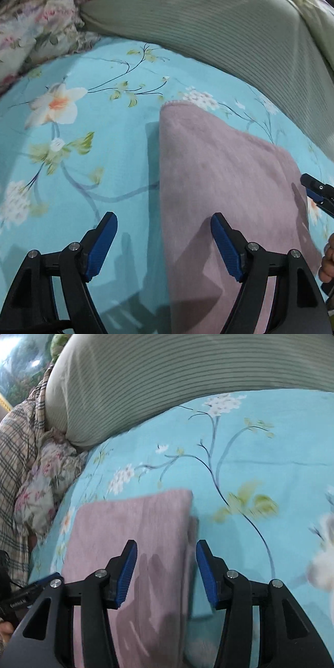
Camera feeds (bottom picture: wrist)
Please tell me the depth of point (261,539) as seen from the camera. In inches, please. 5.2 inches
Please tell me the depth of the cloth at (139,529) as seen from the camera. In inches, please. 6.3 inches
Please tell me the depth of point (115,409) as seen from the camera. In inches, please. 13.5 inches
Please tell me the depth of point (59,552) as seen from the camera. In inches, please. 13.1 inches
